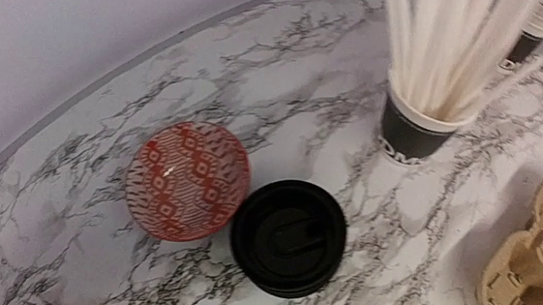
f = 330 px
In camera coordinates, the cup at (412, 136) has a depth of 27.9 cm.
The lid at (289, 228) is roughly 9.0 cm across.
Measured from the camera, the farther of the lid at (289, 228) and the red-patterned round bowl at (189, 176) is the red-patterned round bowl.
